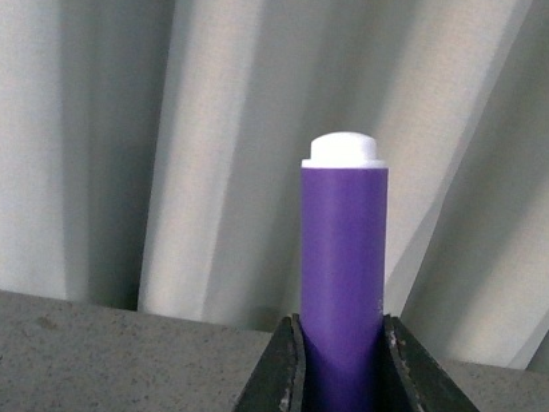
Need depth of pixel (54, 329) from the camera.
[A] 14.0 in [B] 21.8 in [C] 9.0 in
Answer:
A
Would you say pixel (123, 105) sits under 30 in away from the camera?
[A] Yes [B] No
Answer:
A
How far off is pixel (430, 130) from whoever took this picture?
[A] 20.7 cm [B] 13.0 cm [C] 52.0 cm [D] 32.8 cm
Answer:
D
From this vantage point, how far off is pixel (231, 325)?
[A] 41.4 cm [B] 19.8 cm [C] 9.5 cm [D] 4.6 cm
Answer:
A
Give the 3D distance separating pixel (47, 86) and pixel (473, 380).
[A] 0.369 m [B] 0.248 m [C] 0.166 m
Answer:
A
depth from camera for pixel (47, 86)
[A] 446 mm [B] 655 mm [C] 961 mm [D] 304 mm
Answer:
D
